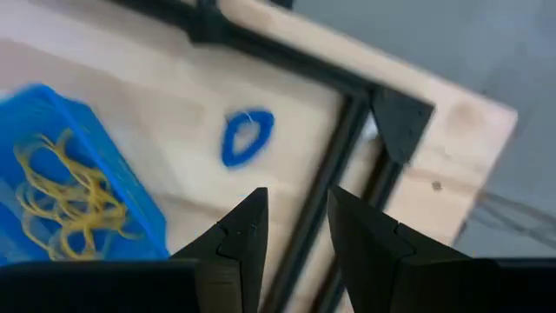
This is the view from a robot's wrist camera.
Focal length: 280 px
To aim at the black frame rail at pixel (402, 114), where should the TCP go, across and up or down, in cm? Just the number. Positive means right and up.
10.0, 0.1
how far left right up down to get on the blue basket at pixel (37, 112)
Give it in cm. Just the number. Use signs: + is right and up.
-18.8, 1.2
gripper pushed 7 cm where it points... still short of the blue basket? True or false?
true
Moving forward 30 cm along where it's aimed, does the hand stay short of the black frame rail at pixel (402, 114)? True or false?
false
